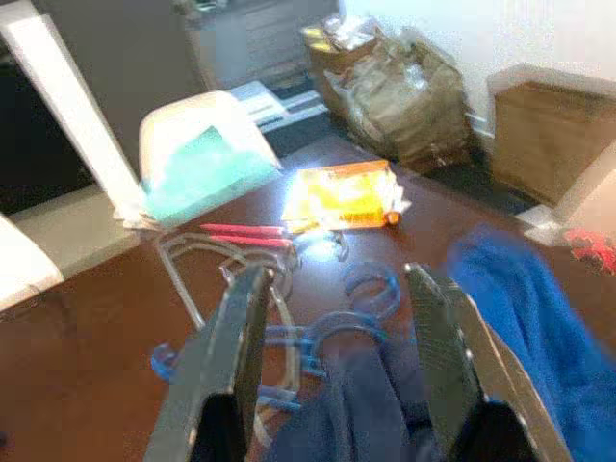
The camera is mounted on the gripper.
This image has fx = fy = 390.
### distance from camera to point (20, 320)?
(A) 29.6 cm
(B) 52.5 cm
(B)

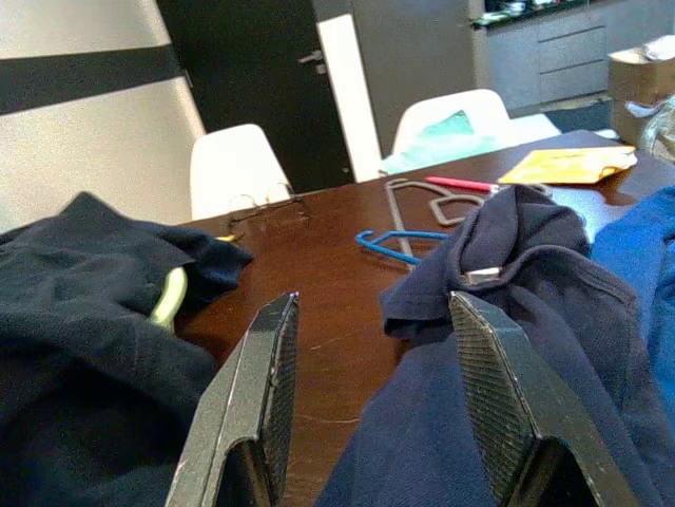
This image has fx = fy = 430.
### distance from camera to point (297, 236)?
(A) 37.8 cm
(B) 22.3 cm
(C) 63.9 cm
(C)

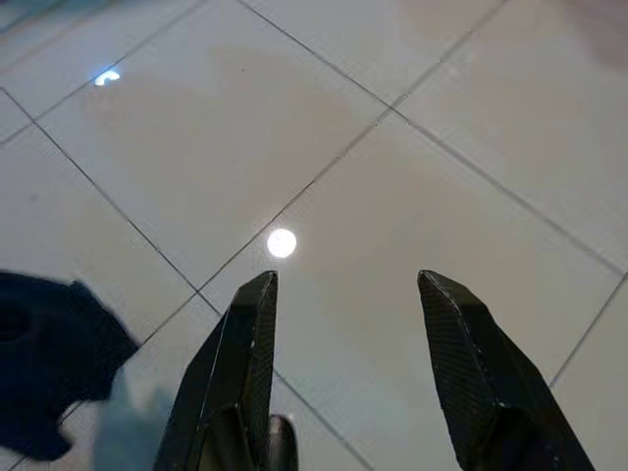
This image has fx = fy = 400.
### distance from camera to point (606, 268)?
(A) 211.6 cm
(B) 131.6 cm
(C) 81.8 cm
(C)

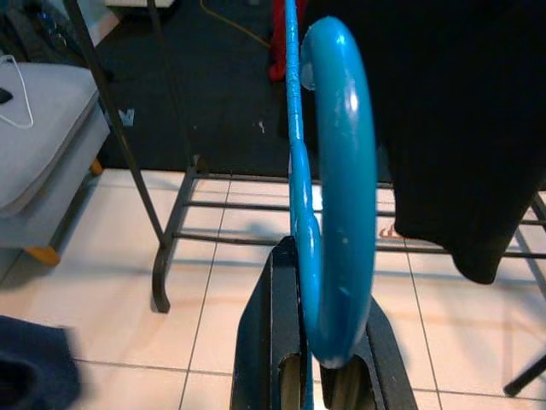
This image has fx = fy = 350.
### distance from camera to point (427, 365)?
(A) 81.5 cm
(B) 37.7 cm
(A)

